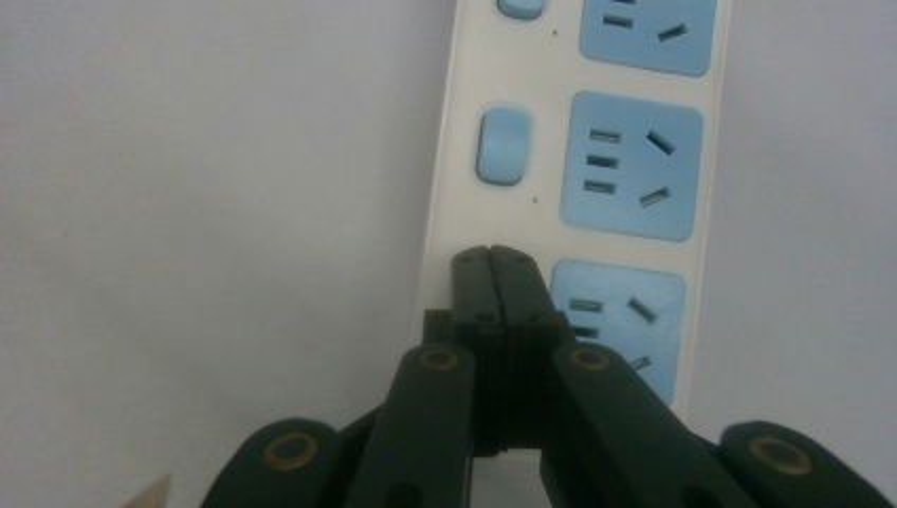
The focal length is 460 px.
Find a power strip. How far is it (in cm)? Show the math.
Location: (578, 138)
Opposite edges: (434, 175), (707, 208)
Apparent size = √((707 - 434)² + (208 - 175)²) = 275 px
Actual size ≈ 6.9 cm
Distance from the camera = focal length · actual size / apparent size = 460 · 6.9 / 275 = 11.5 cm
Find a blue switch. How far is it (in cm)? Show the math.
Location: (502, 153)
Opposite edges: (498, 185), (508, 109)
Apparent size = √((508 - 498)² + (185 - 109)²) = 77 px
Actual size ≈ 1.8 cm
Distance from the camera = focal length · actual size / apparent size = 460 · 1.8 / 77 = 10.8 cm
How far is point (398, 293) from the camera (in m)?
0.138
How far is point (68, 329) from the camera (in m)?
0.131
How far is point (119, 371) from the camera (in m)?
0.132
